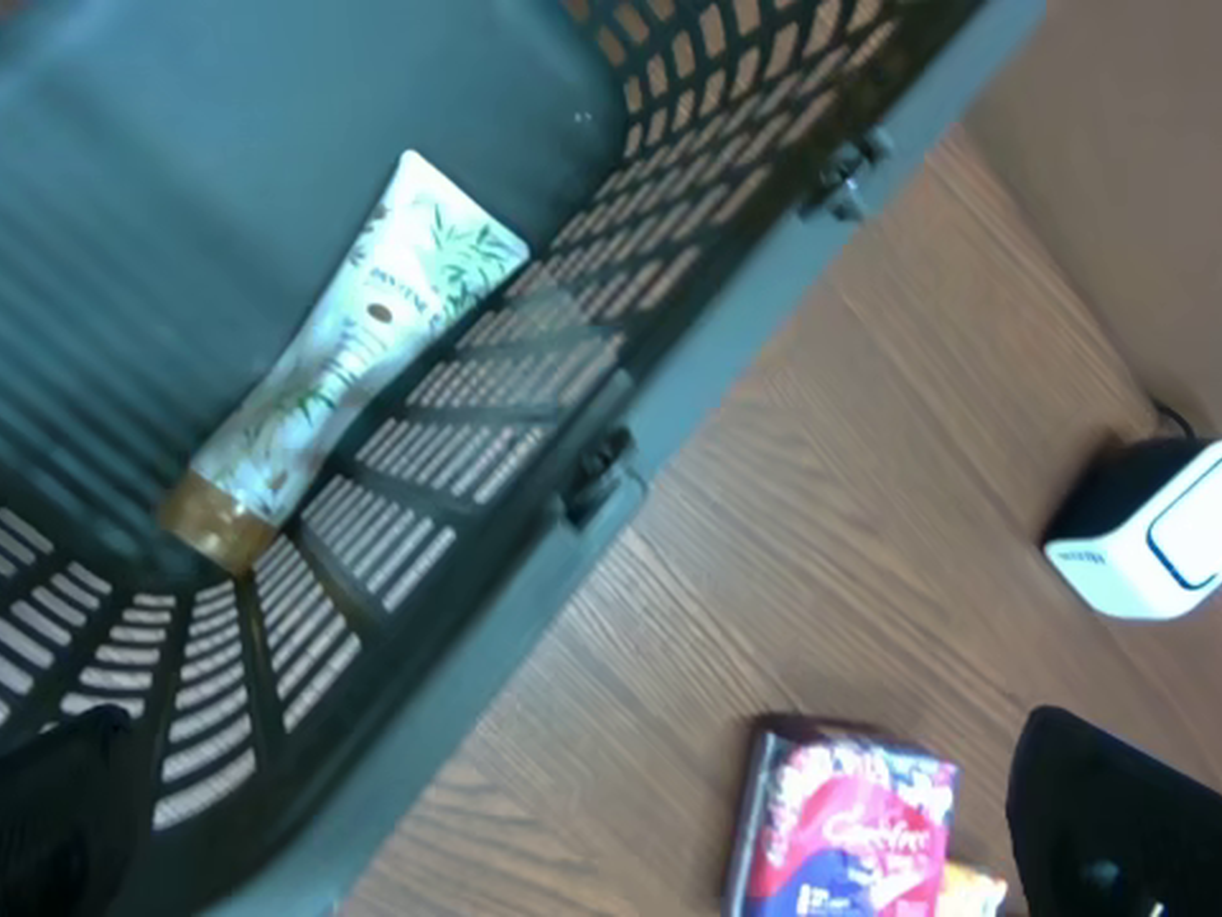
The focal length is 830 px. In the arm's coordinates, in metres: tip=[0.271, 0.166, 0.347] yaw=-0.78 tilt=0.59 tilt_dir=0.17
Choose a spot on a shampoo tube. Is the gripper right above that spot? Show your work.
Shampoo tube: at (436, 253)
Going straight down, the gripper lands at: (374, 590)
Offset right in the picture ≈ 0.052 m
Offset up in the picture ≈ 0.136 m
Picture right, in the arm's axes = (cos(yaw), sin(yaw)) = (cos(-0.78), sin(-0.78)) = (0.711, -0.703)
Picture up, in the arm's axes = (-sin(yaw), cos(yaw)) = (0.703, 0.711)
Move = offset right · picture right + offset up · picture up = 0.052 · (0.711, -0.703) + 0.136 · (0.703, 0.711) = (0.133, 0.060) m
New position = tip + move = (0.271, 0.166) + (0.133, 0.060) = (0.404, 0.226) m
Length of the move = √(0.133² + 0.060²) = 0.146 m
Lined up (within 0.02 m)? 0.146 ≥ 0.02, so no
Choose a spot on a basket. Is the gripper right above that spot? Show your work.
Basket: at (52, 227)
Going straight down, the gripper lands at: (374, 590)
Offset right in the picture ≈ -0.115 m
Offset up in the picture ≈ 0.140 m
Picture right, in the arm's axes = (cos(yaw), sin(yaw)) = (cos(-0.78), sin(-0.78)) = (0.711, -0.703)
Picture up, in the arm's axes = (-sin(yaw), cos(yaw)) = (0.703, 0.711)
Move = offset right · picture right + offset up · picture up = -0.115 · (0.711, -0.703) + 0.140 · (0.703, 0.711) = (0.017, 0.180) m
New position = tip + move = (0.271, 0.166) + (0.017, 0.180) = (0.288, 0.346) m
Length of the move = √(0.017² + 0.180²) = 0.181 m
Lined up (within 0.02 m)? 0.181 ≥ 0.02, so no
